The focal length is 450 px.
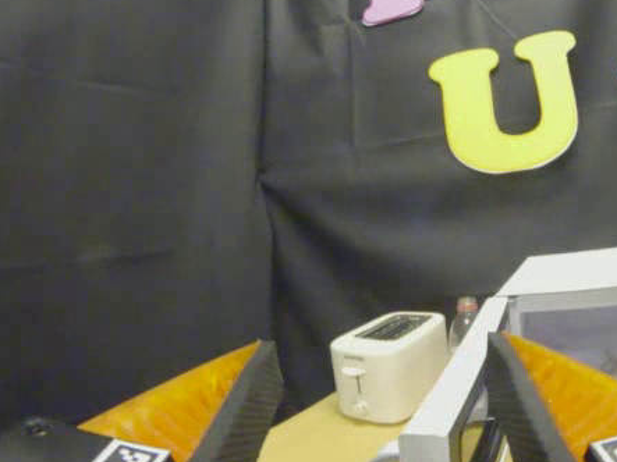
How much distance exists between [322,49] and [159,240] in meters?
0.736

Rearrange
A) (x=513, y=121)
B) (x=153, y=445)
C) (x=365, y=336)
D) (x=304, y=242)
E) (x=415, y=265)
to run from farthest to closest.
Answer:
(x=304, y=242), (x=415, y=265), (x=513, y=121), (x=365, y=336), (x=153, y=445)

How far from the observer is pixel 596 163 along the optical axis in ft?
2.539

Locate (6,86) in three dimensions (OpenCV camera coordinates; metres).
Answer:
(-0.614, -0.273, 0.692)

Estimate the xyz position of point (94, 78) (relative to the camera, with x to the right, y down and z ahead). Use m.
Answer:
(-0.485, -0.347, 0.846)

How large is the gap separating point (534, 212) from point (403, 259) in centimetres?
32.2

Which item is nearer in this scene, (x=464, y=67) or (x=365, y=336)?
(x=365, y=336)

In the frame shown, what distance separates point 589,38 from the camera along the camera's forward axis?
743mm

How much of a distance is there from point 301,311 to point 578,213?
2.440 feet

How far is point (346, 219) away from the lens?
1092 mm

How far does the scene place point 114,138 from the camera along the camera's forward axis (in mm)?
892

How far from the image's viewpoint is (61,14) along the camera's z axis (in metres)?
0.767

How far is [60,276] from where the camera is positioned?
78.4 cm

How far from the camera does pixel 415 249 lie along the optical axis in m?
1.004

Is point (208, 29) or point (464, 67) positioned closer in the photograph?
point (464, 67)

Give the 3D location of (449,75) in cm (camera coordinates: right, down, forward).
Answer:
(32.7, -40.7, 94.0)

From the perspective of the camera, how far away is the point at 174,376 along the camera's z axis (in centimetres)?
95.0

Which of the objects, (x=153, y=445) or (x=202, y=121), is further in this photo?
(x=202, y=121)

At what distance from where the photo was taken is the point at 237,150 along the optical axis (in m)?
1.159

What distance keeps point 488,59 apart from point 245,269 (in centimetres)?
83.8

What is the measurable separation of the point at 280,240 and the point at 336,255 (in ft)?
0.561

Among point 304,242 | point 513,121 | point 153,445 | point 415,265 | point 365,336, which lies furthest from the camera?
point 304,242

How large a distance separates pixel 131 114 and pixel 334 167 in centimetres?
51.7
